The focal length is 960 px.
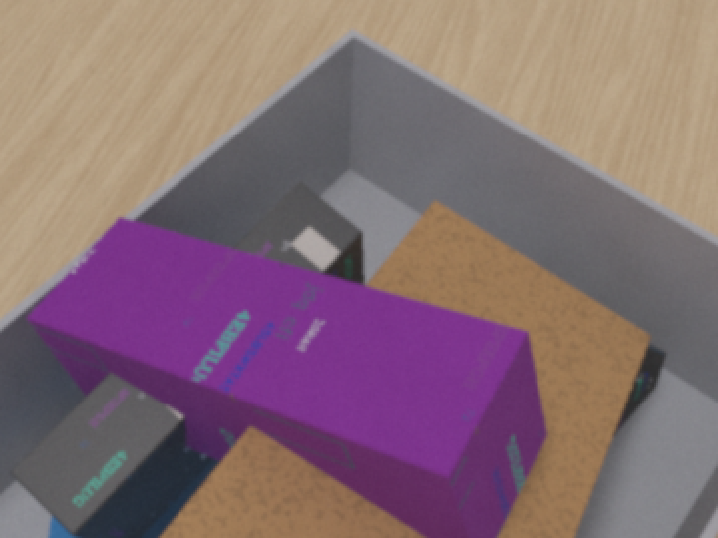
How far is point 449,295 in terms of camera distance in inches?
17.77

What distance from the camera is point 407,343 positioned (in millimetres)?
349

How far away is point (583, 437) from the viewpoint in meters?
0.419

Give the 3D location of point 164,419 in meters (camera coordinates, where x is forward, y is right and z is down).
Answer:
(0.399, -0.080, 0.062)

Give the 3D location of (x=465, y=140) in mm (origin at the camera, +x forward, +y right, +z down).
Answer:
(543, 61, -73)

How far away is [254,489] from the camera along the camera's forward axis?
0.348m

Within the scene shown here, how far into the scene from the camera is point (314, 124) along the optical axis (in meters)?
0.567

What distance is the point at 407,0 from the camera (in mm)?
746

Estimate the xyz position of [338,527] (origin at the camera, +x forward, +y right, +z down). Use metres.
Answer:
(0.349, -0.007, 0.094)

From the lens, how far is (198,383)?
362 mm

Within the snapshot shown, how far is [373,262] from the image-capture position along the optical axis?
0.601 metres

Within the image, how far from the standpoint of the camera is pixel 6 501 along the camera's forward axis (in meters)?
0.508
